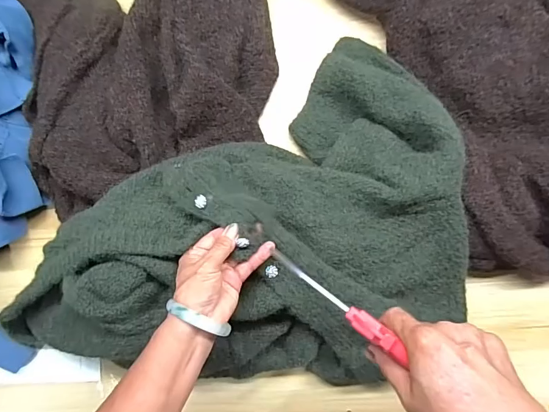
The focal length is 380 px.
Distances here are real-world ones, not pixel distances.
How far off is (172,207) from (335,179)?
19.7cm

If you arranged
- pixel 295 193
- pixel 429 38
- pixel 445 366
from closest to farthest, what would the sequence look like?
pixel 445 366, pixel 295 193, pixel 429 38

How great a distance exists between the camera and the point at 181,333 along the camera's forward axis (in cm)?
36.7

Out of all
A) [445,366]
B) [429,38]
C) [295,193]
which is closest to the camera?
[445,366]

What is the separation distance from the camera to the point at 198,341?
0.378m

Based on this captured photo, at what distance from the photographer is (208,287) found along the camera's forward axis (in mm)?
385

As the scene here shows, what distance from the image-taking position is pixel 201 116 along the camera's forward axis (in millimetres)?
492

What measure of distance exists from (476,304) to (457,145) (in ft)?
0.773

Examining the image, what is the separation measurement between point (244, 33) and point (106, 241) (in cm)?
32.4

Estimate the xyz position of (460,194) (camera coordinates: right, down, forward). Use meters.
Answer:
(0.215, -0.014, 0.474)

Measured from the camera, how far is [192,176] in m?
0.442

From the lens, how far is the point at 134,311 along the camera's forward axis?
0.417 meters

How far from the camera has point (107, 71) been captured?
49.8 centimetres

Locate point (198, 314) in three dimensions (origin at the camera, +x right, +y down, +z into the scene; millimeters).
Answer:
(-74, 105, 368)

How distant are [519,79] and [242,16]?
0.356 metres

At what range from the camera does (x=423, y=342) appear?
30.7cm

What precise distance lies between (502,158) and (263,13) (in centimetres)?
36.1

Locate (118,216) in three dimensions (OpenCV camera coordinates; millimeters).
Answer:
(-184, 12, 437)

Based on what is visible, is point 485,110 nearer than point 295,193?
No

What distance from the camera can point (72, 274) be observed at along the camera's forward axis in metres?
0.443

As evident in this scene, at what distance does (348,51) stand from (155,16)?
0.273m

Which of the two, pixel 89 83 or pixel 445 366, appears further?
pixel 89 83

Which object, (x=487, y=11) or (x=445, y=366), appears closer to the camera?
(x=445, y=366)
